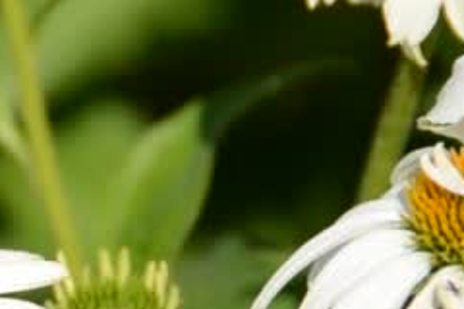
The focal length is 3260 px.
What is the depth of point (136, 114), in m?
1.081
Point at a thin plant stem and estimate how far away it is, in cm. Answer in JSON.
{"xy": [393, 128], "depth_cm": 74.7}
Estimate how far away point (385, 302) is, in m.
0.658
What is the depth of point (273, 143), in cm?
106.6
